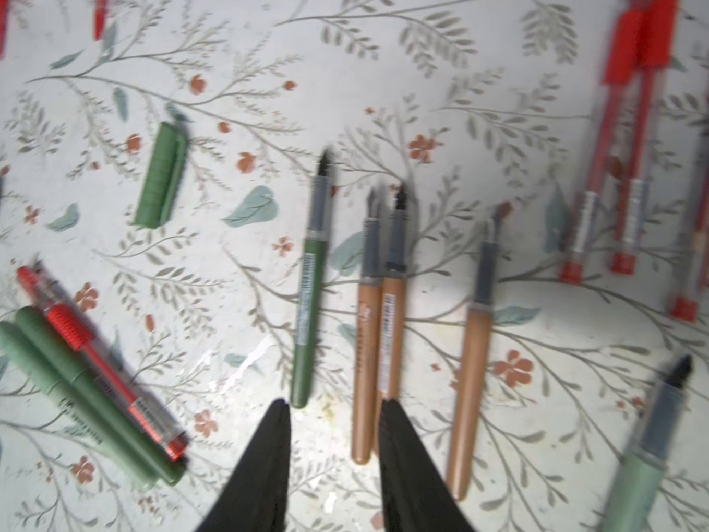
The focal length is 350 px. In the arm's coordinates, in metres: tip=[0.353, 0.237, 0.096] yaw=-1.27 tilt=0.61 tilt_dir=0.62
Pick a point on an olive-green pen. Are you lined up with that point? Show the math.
Olive-green pen: pixel (8, 337)
Spot straight below the gripper: (374, 355)
Error right in the picture: about -0.225 m
Error up in the picture: about -0.002 m
Picture right, in the arm's axes = (cos(yaw), sin(yaw)) = (cos(-1.27), sin(-1.27)) = (0.296, -0.955)
Picture up, in the arm's axes = (-sin(yaw), cos(yaw)) = (0.955, 0.296)
Move = error right * picture right + error up * picture up = -0.225 * (0.296, -0.955) + (-0.002) * (0.955, 0.296) = (-0.069, 0.214) m
Target = tip + move = (0.353, 0.237) + (-0.069, 0.214) = (0.284, 0.451) m
Distance to move = sqrt((-0.069)^2 + 0.214^2) = 0.225 m
Lined up (within 0.02 m)? 0.225 >= 0.02, so no
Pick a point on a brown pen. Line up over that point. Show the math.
Brown pen: pixel (367, 352)
Spot straight below the gripper: (374, 355)
Error right in the picture: about -0.004 m
Error up in the picture: about 0.001 m
Picture right, in the arm's axes = (cos(yaw), sin(yaw)) = (cos(-1.27), sin(-1.27)) = (0.296, -0.955)
Picture up, in the arm's axes = (-sin(yaw), cos(yaw)) = (0.955, 0.296)
Move = error right * picture right + error up * picture up = -0.004 * (0.296, -0.955) + 0.001 * (0.955, 0.296) = (0.000, 0.004) m
Target = tip + move = (0.353, 0.237) + (0.000, 0.004) = (0.353, 0.241) m
Distance to move = sqrt(0.000^2 + 0.004^2) = 0.004 m
Already lined up (within 0.02 m)? 0.004 < 0.02, so yes
